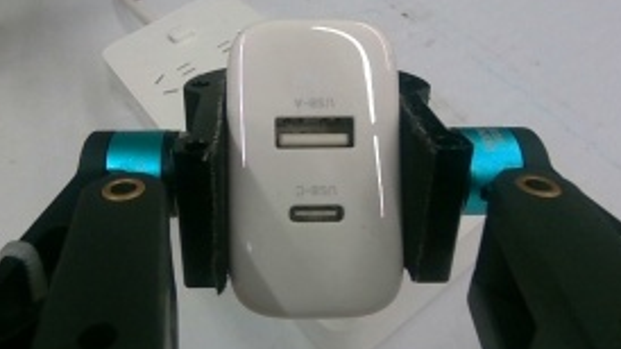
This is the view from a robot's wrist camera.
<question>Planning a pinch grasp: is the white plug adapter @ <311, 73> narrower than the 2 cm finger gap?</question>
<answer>no</answer>
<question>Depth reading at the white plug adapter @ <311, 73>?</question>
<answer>The depth is 10.1 cm.</answer>
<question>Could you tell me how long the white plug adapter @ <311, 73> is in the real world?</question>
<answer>My estimate is 5.9 cm.</answer>
